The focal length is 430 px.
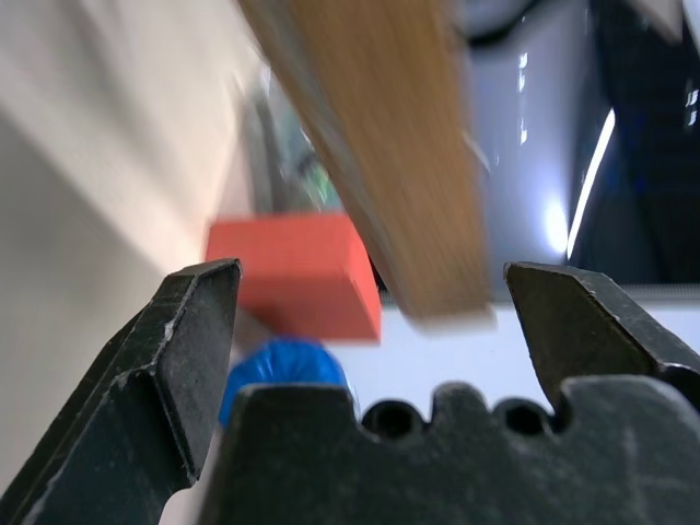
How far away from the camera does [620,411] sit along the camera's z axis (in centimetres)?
5.0

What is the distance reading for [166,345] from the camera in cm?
6.2

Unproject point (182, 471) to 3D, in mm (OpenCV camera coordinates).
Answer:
(-27, 34, 70)

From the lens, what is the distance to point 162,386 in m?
0.061

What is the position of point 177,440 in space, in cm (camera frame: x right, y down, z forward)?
(-2.6, 2.7, 6.6)

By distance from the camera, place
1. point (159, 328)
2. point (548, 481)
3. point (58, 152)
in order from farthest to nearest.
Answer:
point (58, 152), point (159, 328), point (548, 481)

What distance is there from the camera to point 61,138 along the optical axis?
194 mm

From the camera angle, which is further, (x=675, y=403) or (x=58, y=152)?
(x=58, y=152)

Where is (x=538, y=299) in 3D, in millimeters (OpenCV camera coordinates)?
(41, 8, 90)

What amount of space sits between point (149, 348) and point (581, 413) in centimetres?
5.7

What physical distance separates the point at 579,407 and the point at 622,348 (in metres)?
0.020

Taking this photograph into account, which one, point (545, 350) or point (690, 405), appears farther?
point (545, 350)

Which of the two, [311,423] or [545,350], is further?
[545,350]

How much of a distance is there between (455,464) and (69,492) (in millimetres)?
45

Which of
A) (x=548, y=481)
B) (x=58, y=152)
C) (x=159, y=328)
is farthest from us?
(x=58, y=152)

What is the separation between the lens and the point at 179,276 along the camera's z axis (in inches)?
3.29

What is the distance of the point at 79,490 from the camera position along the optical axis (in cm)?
5.1

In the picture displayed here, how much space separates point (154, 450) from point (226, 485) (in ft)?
0.087

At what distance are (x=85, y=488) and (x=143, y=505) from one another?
0.012m

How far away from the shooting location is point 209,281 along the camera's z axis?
0.083 m

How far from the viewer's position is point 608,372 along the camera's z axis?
0.218 ft

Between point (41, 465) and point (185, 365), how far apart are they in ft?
0.071

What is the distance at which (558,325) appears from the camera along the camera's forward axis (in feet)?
0.268
